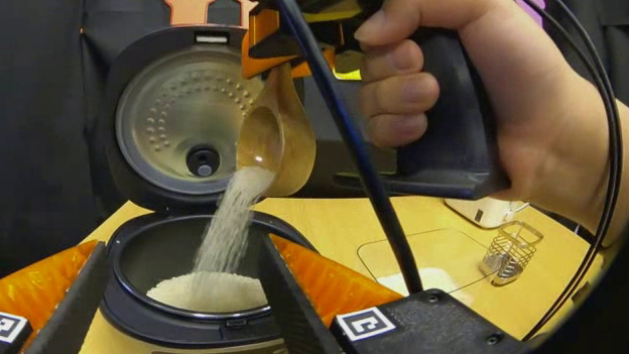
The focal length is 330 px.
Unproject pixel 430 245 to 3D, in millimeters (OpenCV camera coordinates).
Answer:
(242, 160, 604)

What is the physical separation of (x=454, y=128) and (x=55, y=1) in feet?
3.13

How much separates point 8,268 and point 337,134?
1009 mm

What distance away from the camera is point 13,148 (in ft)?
1.75

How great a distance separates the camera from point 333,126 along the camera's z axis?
0.79 m

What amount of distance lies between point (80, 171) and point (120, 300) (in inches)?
30.80

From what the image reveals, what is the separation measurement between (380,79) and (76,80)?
88.4 centimetres

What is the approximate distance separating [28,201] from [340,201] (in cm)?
83.8

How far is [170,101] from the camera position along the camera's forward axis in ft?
0.90

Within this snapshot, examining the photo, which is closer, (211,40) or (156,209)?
(211,40)

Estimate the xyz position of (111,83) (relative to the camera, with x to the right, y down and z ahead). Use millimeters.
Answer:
(-175, -91, 226)

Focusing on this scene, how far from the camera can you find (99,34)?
2.064ft

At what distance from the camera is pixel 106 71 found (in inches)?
26.49

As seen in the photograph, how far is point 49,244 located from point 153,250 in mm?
730

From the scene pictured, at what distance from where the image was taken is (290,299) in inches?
4.28

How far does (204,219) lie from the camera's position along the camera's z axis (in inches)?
13.29

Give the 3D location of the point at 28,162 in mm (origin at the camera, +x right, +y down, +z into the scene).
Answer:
(-720, -1, 585)

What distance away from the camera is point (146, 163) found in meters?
0.30

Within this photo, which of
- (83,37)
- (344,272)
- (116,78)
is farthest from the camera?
(83,37)

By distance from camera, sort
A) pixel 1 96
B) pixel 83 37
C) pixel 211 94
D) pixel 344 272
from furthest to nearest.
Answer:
1. pixel 83 37
2. pixel 1 96
3. pixel 211 94
4. pixel 344 272

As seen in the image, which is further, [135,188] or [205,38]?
[135,188]

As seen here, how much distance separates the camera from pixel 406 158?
0.465 feet

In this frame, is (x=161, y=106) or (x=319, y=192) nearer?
(x=161, y=106)
